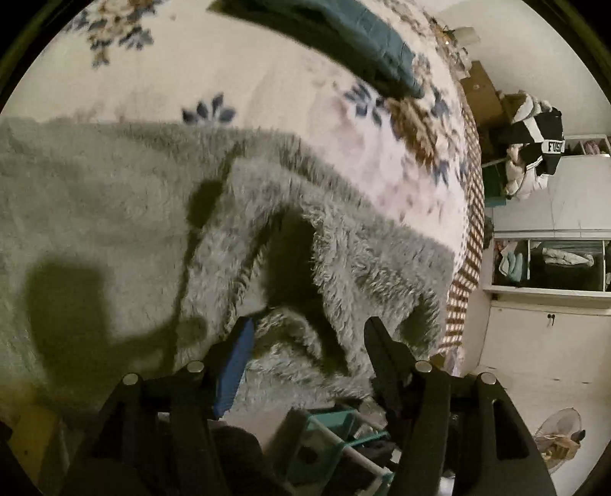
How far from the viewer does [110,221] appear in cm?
12.6

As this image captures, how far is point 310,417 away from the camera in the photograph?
80.2cm

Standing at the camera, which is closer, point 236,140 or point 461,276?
point 236,140

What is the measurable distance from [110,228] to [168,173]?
62mm

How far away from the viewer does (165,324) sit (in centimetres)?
14.9

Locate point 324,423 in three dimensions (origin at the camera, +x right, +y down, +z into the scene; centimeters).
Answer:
(7.7, 71.5, 81.2)

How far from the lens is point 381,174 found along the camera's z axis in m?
0.267

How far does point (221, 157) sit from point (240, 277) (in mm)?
96

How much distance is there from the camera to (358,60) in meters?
0.225

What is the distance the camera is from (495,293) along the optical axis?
2.292m

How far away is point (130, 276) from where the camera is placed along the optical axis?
0.454 ft

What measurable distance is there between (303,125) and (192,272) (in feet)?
0.559

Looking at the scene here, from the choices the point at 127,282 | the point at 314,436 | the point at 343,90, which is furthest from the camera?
the point at 314,436

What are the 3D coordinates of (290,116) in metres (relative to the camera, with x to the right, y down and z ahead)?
(-0.016, -0.137, 0.198)

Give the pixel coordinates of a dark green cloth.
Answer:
(344, 38)

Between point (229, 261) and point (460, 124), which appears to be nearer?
point (229, 261)

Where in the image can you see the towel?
(336,267)

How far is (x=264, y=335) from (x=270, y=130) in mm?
173

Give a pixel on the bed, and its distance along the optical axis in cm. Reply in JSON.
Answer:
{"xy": [267, 88], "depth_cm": 18.1}

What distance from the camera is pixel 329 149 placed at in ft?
0.736
